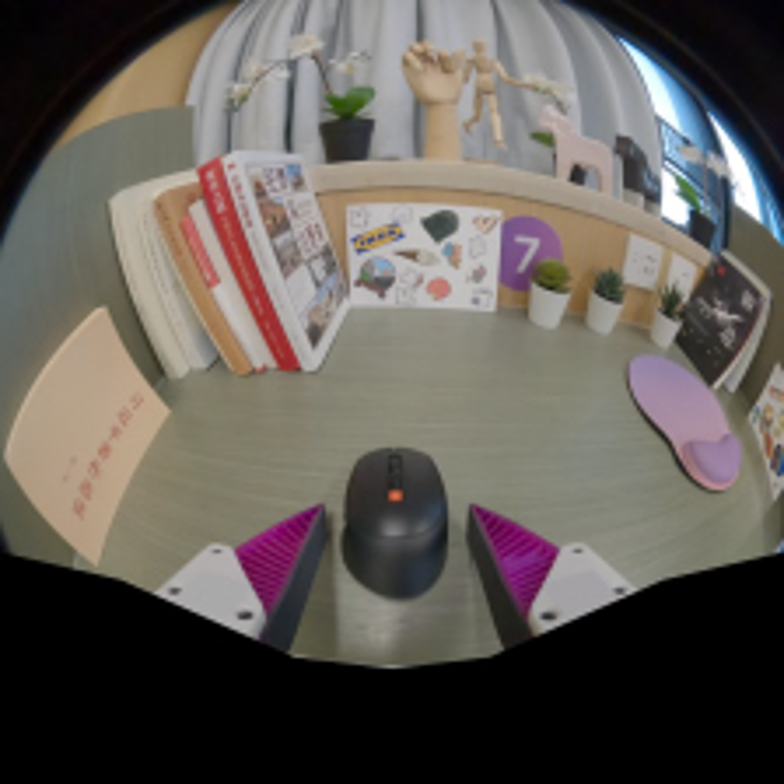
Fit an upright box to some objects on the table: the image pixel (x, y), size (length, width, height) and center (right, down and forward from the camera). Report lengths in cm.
- black computer mouse: [397, 502]; [9.2, 5.8, 4.7]; [0.2, 8.0, 17.7] cm

